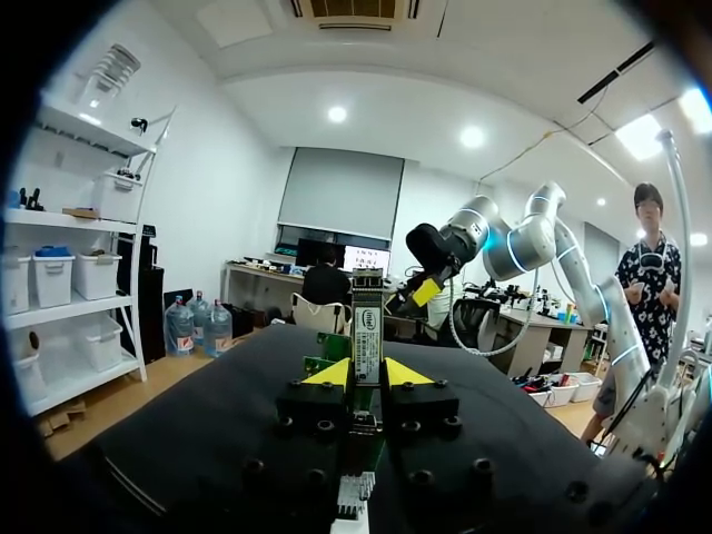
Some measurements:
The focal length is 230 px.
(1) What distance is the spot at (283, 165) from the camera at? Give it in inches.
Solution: roughly 127.3 in
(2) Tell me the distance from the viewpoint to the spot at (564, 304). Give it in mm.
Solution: roughly 2341 mm
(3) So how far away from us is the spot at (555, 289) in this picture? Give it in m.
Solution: roughly 2.505 m
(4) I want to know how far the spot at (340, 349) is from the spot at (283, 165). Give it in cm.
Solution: roughly 368.9 cm
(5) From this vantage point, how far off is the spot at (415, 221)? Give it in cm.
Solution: roughly 314.2 cm
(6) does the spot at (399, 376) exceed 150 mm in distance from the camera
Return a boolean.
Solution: false
